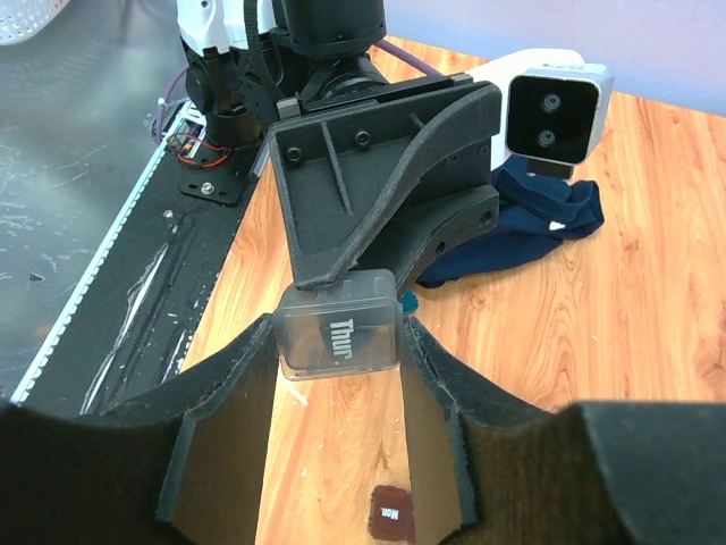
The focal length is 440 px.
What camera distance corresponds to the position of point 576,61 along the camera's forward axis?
20.6 centimetres

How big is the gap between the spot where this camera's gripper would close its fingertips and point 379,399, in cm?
29.6

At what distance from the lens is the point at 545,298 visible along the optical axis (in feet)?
1.628

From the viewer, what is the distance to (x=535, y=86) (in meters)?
0.205

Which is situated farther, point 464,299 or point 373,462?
point 464,299

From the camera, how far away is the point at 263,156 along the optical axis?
543 millimetres

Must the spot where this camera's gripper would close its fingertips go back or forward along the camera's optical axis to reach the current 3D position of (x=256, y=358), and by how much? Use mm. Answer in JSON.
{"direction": "back", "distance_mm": 38}

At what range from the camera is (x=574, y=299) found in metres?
0.500

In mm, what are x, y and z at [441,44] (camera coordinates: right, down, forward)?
(130, -356, 695)

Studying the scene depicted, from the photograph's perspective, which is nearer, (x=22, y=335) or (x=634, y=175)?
(x=22, y=335)

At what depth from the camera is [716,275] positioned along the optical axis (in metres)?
0.538

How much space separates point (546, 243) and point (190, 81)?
419 mm

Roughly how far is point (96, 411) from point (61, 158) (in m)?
0.302

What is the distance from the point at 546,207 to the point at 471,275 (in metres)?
0.109

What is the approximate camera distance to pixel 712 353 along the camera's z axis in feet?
1.598

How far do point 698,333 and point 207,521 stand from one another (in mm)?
590

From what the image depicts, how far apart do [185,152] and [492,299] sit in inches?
15.70

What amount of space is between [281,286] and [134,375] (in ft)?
0.531

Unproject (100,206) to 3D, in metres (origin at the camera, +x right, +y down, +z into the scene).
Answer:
(-0.286, -0.070, 0.483)

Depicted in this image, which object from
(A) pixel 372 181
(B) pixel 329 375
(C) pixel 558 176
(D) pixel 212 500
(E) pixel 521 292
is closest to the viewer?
(D) pixel 212 500

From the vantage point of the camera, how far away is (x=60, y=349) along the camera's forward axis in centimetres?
41.0

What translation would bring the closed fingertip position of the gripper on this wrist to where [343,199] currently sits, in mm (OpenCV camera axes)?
(0, -46, 14)

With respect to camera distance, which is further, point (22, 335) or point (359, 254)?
point (22, 335)

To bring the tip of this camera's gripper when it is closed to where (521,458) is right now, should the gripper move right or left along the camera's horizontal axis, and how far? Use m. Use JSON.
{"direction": "right", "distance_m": 0.024}

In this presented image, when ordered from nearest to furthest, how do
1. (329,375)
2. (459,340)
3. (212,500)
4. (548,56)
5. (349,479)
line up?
(212,500), (329,375), (548,56), (349,479), (459,340)

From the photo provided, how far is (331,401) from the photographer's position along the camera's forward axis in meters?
0.418

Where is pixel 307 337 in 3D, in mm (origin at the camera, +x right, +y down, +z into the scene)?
(-16, 21, 139)
